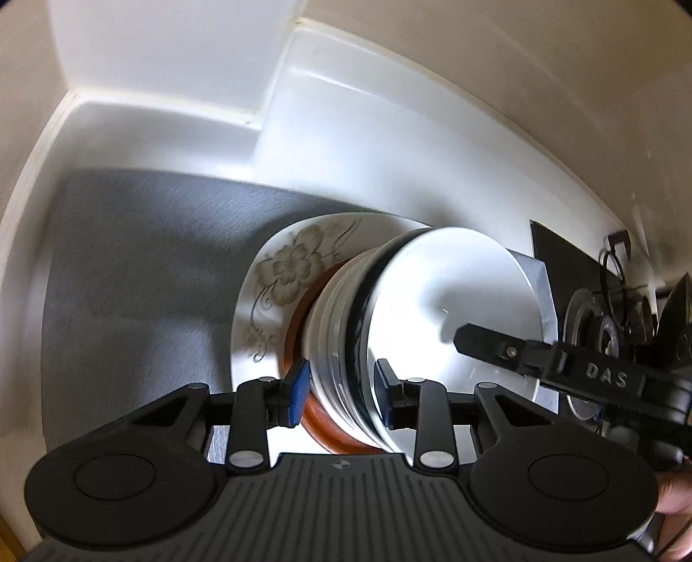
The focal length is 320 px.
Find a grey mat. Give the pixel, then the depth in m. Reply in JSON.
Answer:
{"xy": [142, 268], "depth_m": 0.187}

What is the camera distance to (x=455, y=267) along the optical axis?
0.534 ft

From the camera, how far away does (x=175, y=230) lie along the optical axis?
0.199 metres

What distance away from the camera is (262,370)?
0.617 feet

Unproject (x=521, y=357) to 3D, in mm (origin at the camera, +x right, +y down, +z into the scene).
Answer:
(96, 36, 152)

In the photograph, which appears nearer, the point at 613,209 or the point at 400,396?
the point at 400,396

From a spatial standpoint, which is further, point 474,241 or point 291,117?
point 291,117

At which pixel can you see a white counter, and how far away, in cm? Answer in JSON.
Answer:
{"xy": [354, 142], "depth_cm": 28.5}

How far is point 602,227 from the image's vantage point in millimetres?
483

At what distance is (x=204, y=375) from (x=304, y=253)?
0.105m

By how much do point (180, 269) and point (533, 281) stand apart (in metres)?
0.367

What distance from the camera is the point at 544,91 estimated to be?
26.0 centimetres

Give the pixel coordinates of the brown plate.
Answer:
(298, 328)

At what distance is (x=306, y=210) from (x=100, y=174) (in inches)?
6.49

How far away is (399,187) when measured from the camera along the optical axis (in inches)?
11.57

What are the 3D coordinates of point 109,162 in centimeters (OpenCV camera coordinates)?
(-17.3, -9.4, 17.9)

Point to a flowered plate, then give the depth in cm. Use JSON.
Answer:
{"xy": [277, 298], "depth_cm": 20.1}

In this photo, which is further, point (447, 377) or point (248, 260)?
point (248, 260)

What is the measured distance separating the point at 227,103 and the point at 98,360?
0.633 ft

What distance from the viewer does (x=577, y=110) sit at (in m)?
0.268

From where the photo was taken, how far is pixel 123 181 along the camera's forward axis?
7.24 inches
